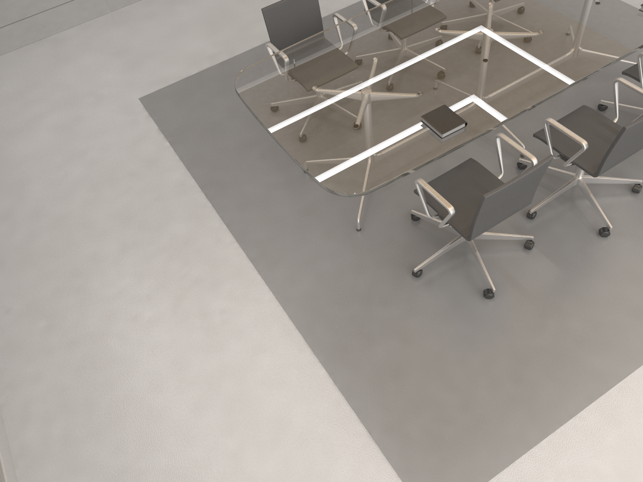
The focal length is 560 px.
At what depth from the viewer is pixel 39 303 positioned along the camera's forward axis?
134 inches

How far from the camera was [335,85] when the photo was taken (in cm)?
323

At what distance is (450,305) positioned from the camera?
10.1 ft

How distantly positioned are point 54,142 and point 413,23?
2.86 metres

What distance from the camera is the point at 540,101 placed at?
2951 mm

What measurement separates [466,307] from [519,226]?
2.20 feet

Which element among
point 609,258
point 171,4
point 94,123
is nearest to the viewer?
point 609,258

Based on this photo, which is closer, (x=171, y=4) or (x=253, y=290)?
(x=253, y=290)

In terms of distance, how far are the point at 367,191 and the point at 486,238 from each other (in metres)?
0.94

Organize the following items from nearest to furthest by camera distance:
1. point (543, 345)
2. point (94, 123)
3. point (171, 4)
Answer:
1. point (543, 345)
2. point (94, 123)
3. point (171, 4)

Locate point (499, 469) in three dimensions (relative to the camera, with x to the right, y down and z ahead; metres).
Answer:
(0.81, 1.04, 2.52)

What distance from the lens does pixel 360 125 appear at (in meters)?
2.99

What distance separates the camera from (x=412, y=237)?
3.39 meters

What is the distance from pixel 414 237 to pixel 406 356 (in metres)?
0.80

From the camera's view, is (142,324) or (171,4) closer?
(142,324)

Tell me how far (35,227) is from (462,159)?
2.94 meters

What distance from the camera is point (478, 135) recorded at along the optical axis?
9.35ft

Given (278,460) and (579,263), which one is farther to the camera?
(579,263)

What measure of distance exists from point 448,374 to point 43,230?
281cm

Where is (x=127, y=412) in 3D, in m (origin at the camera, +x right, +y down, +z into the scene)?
(-1.01, 0.89, 2.90)

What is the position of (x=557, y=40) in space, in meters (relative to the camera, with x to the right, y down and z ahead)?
(1.38, -1.17, 3.26)

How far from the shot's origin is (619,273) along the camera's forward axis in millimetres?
3077

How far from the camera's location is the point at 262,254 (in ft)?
11.3
